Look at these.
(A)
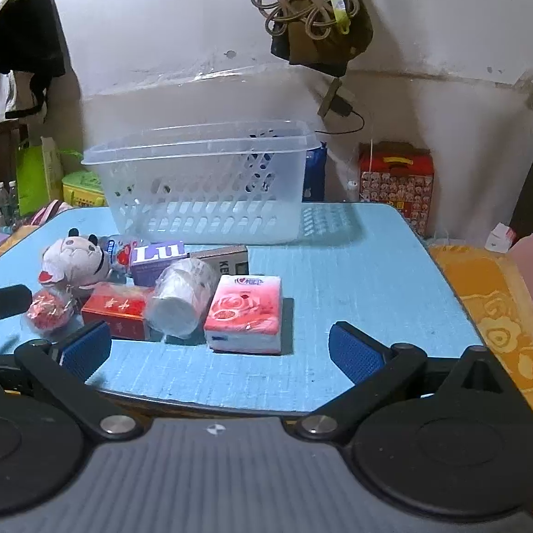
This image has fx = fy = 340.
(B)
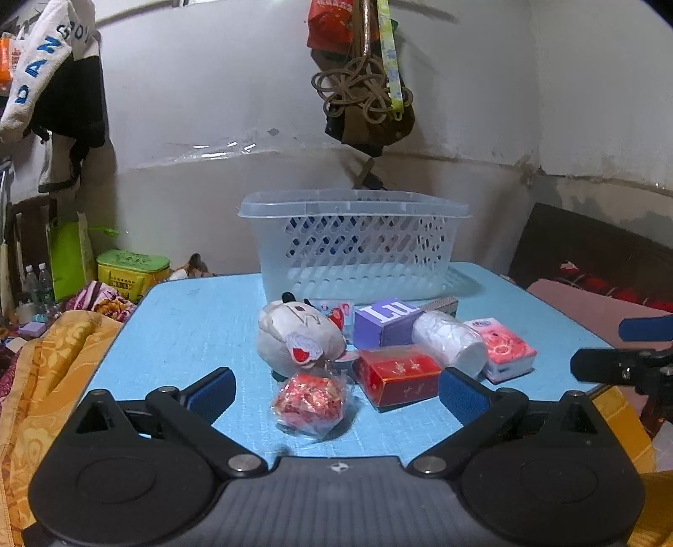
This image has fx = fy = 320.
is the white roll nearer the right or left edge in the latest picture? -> right
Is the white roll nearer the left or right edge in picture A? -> left
